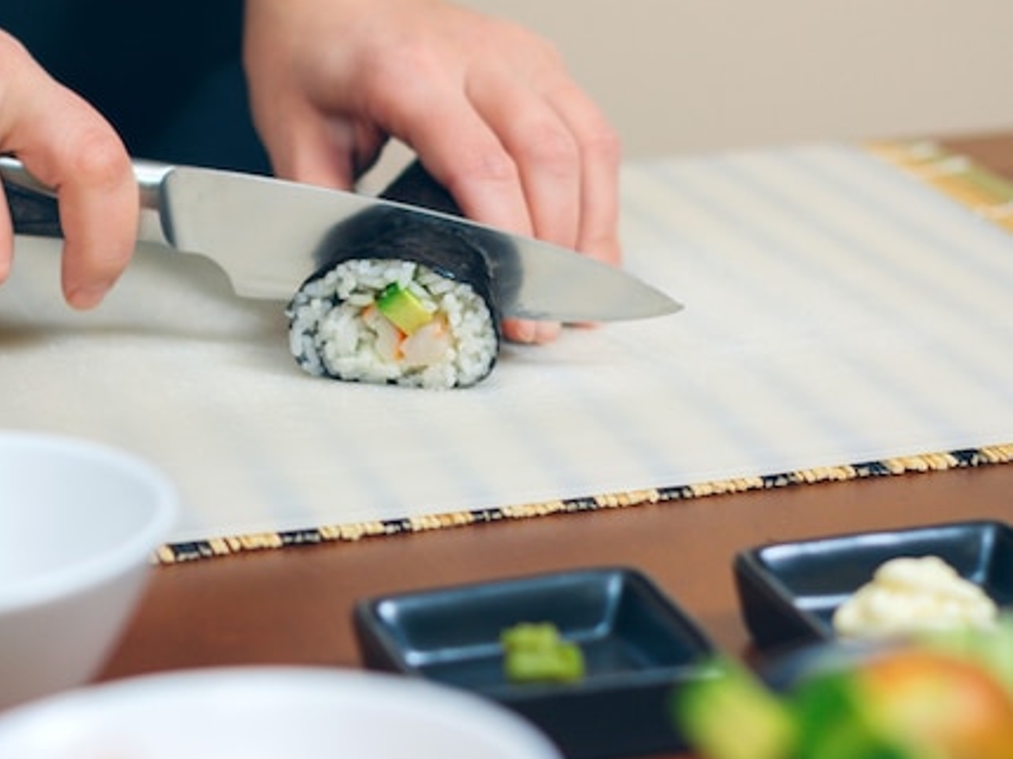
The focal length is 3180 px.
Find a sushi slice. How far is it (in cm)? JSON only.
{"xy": [399, 307], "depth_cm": 79.2}
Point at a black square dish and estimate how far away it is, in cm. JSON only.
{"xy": [585, 616], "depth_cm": 62.9}
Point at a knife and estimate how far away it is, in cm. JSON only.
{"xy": [321, 220], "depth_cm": 80.8}
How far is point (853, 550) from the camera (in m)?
0.639
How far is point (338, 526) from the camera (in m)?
0.708
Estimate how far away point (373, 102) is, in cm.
88.2
